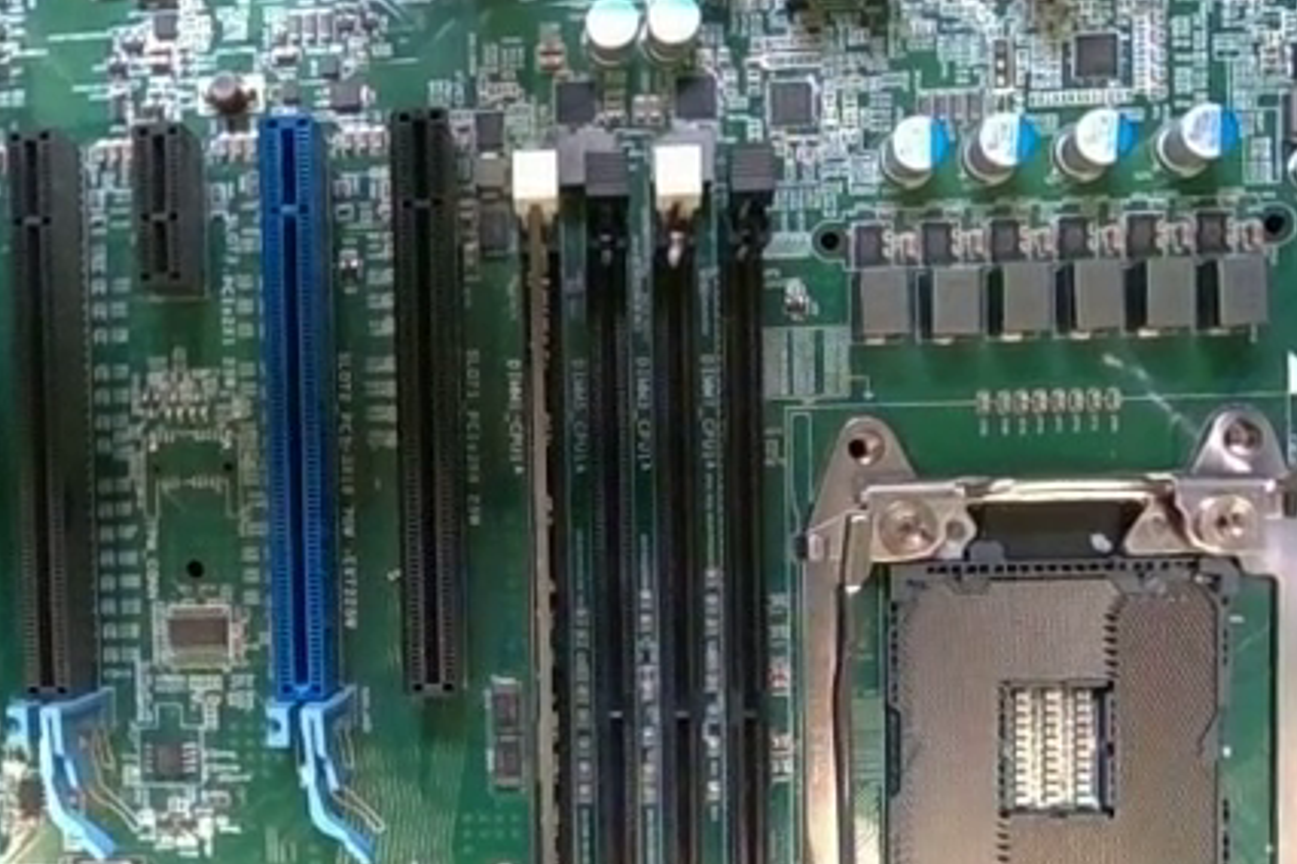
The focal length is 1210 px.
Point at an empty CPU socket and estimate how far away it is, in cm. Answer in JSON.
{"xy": [1045, 743], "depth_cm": 18.7}
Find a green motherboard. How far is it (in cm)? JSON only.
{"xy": [202, 398], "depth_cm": 19.7}
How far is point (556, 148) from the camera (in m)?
0.186
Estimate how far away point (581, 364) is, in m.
0.190
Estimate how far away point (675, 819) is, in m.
0.190
